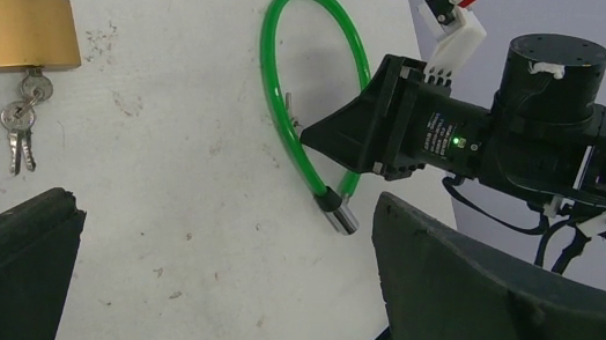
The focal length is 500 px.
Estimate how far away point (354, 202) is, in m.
0.552
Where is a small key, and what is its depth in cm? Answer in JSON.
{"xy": [19, 118], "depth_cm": 30.7}
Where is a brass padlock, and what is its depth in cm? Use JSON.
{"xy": [28, 31], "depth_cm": 30.5}
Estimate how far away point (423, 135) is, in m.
0.390
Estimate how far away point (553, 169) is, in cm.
33.4
